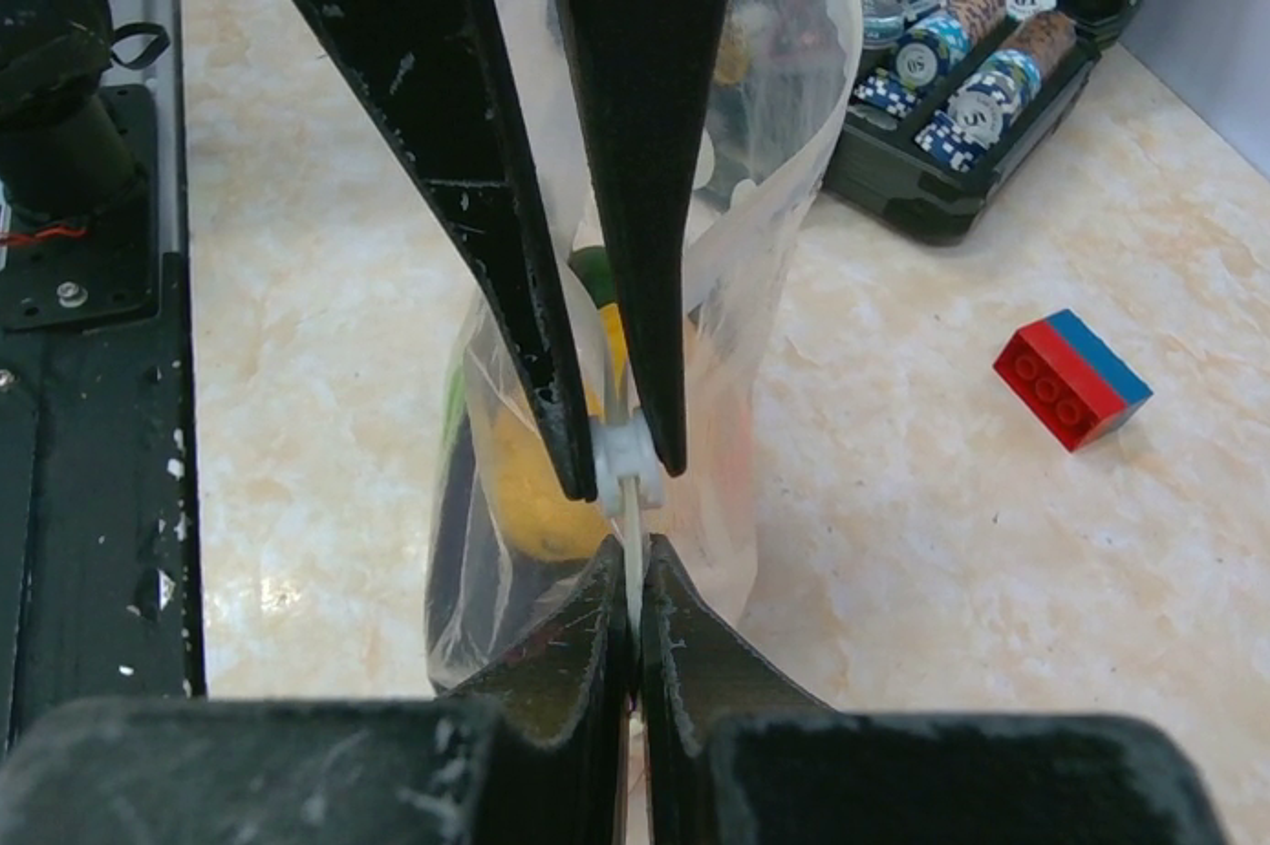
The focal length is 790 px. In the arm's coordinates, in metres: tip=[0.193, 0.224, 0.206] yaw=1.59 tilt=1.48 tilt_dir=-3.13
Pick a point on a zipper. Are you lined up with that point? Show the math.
Zipper: pixel (623, 458)
Going straight down, the gripper lands at: (638, 553)
Offset right in the picture ≈ -0.006 m
Offset up in the picture ≈ -0.005 m, after correcting for the viewing angle (in raw pixels, the point is above the landing spot)
Picture right, in the arm's axes = (cos(yaw), sin(yaw)) = (cos(1.59), sin(1.59)) = (-0.019, 1.000)
Picture up, in the arm's axes = (-sin(yaw), cos(yaw)) = (-1.000, -0.019)
Move = offset right · picture right + offset up · picture up = -0.006 · (-0.019, 1.000) + (-0.005) · (-1.000, -0.019) = (0.005, -0.006) m
Goal = tip + move = (0.193, 0.224) + (0.005, -0.006) = (0.198, 0.218) m
Distance to move = √(0.005² + (-0.006)²) = 0.008 m
Lined up (within 0.02 m)? 0.008 < 0.02, so yes
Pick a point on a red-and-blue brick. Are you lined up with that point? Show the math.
Red-and-blue brick: pixel (1075, 381)
Going straight down, the gripper lands at: (638, 553)
Offset right in the picture ≈ 0.232 m
Offset up in the picture ≈ 0.186 m
Picture right, in the arm's axes = (cos(yaw), sin(yaw)) = (cos(1.59), sin(1.59)) = (-0.019, 1.000)
Picture up, in the arm's axes = (-sin(yaw), cos(yaw)) = (-1.000, -0.019)
Move = offset right · picture right + offset up · picture up = 0.232 · (-0.019, 1.000) + 0.186 · (-1.000, -0.019) = (-0.190, 0.228) m
Goal = tip + move = (0.193, 0.224) + (-0.190, 0.228) = (0.003, 0.452) m
Distance to move = √((-0.190)² + 0.228²) = 0.297 m
Lined up (within 0.02 m)? 0.297 ≥ 0.02, so no
